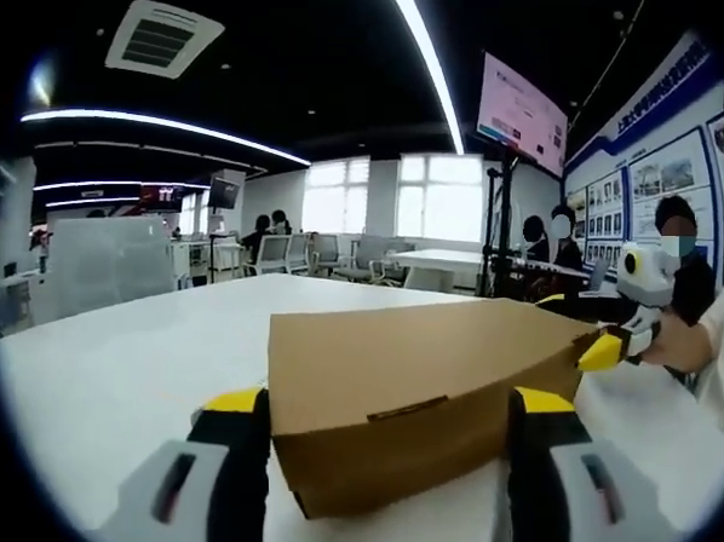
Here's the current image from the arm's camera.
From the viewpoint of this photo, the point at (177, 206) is 246.8 cm away.
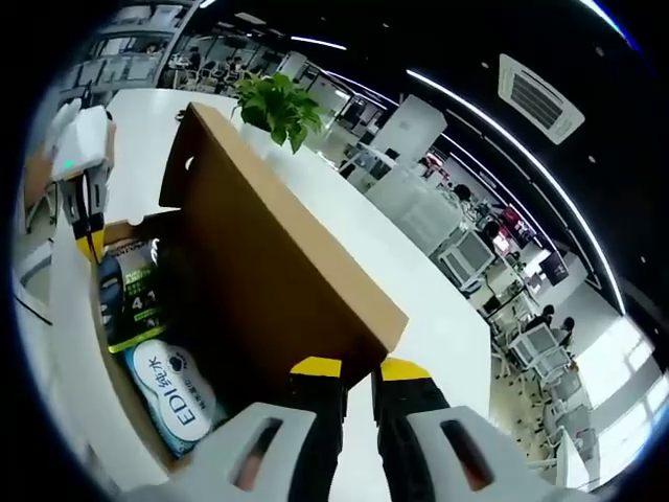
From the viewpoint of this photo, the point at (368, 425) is 27.9 cm away.
